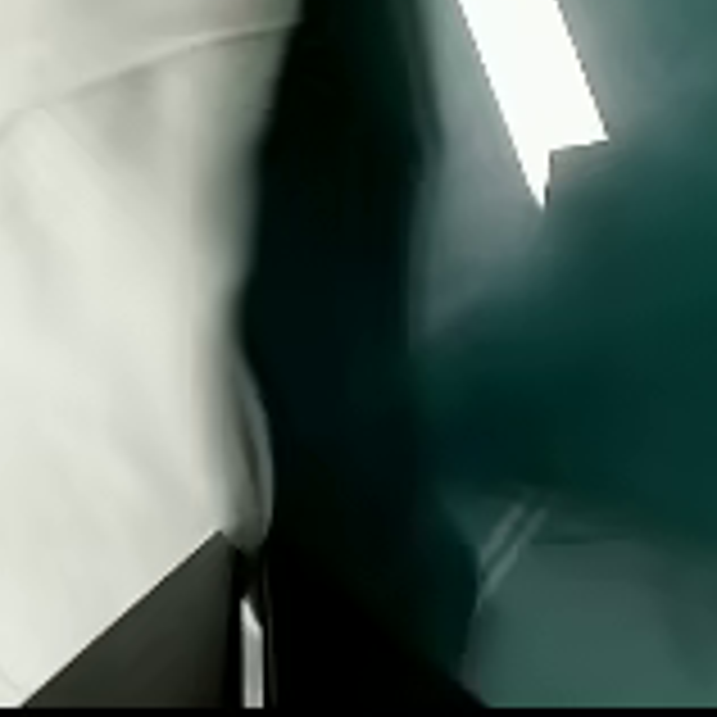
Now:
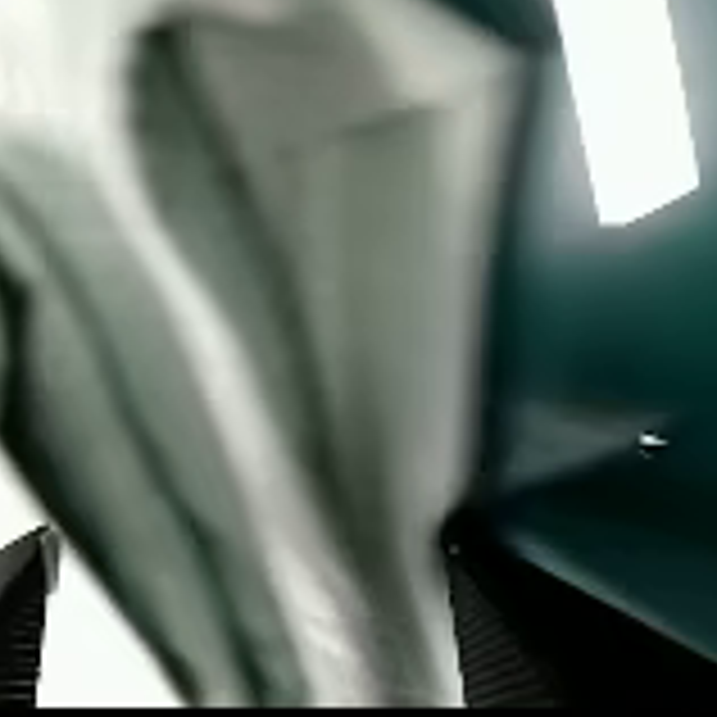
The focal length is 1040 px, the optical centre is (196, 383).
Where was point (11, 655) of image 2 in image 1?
on the gripper
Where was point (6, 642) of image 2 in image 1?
on the gripper
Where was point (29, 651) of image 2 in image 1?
on the gripper
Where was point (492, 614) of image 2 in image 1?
on the gripper
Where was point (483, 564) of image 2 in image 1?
on the gripper
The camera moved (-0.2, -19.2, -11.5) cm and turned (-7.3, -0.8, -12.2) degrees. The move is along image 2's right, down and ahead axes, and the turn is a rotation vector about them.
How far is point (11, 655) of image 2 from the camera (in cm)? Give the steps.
In image 1: it moves with the camera, so can't triangulate
Depth: about 14.4 cm
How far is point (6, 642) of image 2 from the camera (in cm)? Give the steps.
In image 1: it moves with the camera, so can't triangulate
Depth: about 14.2 cm
